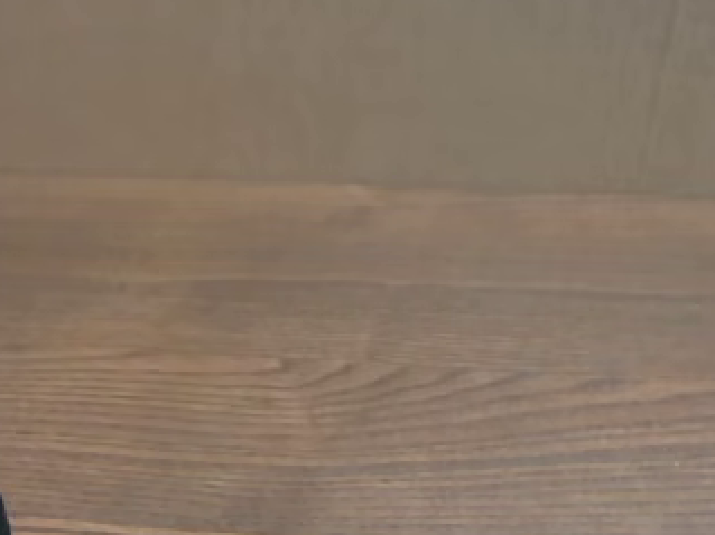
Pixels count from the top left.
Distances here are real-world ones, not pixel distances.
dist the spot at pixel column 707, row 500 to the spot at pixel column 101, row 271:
39.2 cm
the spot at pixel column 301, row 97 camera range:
60.4 cm
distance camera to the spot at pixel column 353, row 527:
30.5 cm
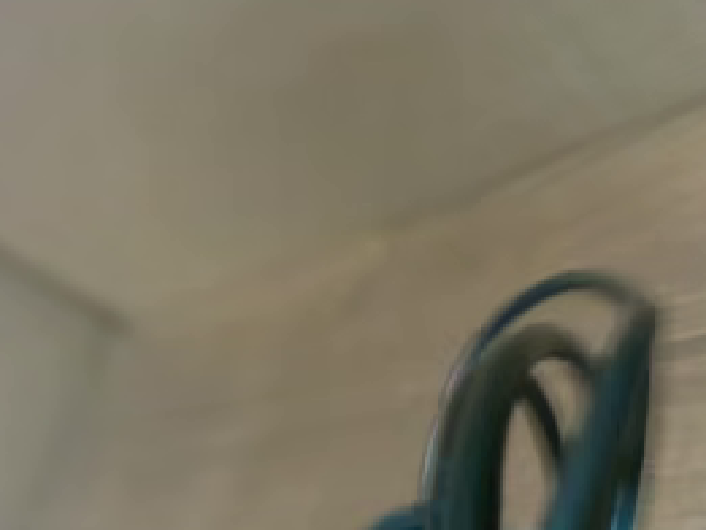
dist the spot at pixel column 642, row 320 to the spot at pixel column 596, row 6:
17.4 cm
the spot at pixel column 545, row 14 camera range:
49.5 cm
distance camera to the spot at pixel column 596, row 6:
47.7 cm
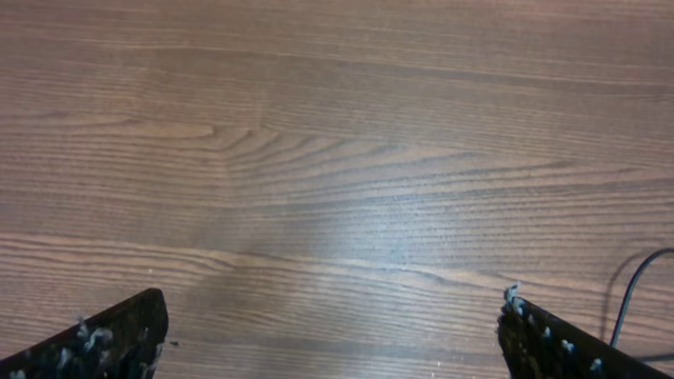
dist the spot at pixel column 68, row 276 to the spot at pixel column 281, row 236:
19.4 cm
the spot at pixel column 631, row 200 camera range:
35.0 cm
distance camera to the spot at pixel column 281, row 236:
32.3 cm
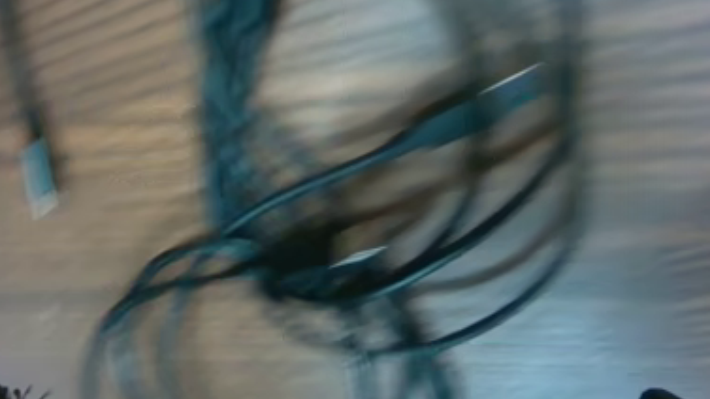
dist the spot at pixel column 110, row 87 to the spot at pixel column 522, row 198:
15.8 cm
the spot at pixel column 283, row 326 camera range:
24.2 cm
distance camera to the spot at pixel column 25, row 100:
24.4 cm
